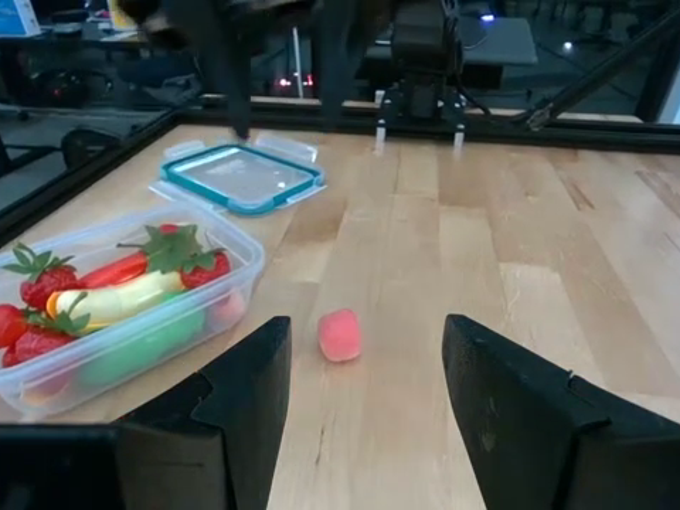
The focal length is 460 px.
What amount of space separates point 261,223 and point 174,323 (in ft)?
0.626

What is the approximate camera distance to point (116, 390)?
26.1cm

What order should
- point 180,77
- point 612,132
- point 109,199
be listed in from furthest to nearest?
point 180,77
point 612,132
point 109,199

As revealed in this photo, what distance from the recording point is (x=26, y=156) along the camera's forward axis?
8.687ft

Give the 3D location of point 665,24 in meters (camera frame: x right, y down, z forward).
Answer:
(0.381, -0.270, 0.551)

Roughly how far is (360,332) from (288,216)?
176 mm

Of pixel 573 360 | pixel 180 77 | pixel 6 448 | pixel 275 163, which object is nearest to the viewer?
pixel 6 448

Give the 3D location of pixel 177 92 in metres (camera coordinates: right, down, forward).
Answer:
(-1.026, -1.024, 2.860)

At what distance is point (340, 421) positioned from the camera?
25.0 centimetres

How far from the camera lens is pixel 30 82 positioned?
335.5 centimetres

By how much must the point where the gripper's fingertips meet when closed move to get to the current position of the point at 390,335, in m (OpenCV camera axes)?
(0.028, 0.034, 0.201)

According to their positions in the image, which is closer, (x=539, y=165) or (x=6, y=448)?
(x=6, y=448)

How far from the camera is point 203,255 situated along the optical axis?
0.972 ft

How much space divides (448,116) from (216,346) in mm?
489

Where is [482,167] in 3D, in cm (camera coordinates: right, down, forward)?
(17.2, -10.6, 56.4)

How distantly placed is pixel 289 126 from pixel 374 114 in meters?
0.126

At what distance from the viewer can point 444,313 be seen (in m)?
0.332

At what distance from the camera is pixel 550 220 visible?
0.457 m

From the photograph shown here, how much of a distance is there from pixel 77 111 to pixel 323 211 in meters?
3.710

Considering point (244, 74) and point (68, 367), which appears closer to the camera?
point (68, 367)

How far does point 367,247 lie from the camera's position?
40.4 centimetres

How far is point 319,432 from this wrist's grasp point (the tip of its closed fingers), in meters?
0.155

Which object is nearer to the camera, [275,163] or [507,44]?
[275,163]

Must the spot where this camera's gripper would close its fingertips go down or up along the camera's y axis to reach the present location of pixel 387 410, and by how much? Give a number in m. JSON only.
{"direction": "down", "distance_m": 0.067}

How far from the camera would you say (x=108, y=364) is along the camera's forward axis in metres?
0.243

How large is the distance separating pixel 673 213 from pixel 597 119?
0.243 metres

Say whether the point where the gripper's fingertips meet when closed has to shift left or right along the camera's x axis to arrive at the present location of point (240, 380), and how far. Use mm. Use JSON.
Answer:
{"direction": "left", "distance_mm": 22}
